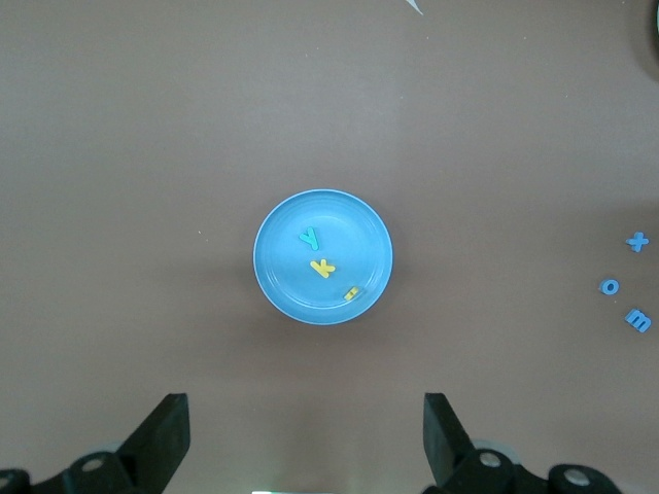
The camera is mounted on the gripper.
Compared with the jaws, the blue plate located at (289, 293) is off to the left.
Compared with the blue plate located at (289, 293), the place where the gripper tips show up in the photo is lower.
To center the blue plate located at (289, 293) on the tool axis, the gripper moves 5.4 centimeters to the left and 3.8 centimeters down.
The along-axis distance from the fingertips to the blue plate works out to 42.5 centimeters.
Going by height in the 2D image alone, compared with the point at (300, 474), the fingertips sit higher.
